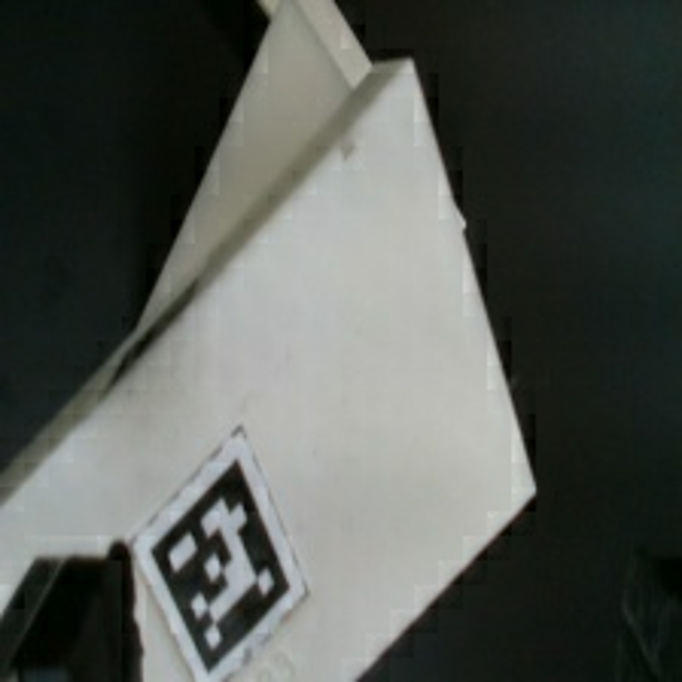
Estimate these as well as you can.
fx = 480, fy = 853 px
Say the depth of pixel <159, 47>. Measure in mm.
Estimated at 229mm.

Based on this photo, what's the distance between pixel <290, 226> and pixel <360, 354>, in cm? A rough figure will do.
approx 2cm

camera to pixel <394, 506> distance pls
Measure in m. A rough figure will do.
Its depth is about 0.10m.

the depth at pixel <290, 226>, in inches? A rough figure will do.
It's 3in away.

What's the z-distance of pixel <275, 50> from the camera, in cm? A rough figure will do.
It's about 11cm away.

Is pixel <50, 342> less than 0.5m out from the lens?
Yes

